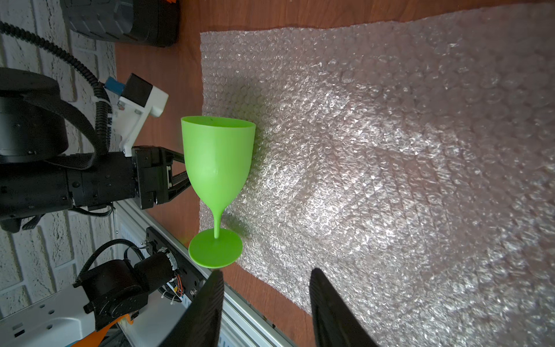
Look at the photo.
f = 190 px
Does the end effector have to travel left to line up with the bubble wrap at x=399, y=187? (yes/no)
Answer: No
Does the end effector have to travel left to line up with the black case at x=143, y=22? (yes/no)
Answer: Yes
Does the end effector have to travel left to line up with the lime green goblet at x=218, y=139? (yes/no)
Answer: Yes
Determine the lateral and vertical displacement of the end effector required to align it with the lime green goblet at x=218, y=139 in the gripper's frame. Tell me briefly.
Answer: You'd move 5.5 cm to the left and 3.0 cm up.
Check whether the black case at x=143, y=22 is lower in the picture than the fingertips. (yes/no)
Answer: No.
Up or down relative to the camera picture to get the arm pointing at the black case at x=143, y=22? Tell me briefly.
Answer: Shift up.
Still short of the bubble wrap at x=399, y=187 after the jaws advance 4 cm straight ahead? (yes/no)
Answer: Yes
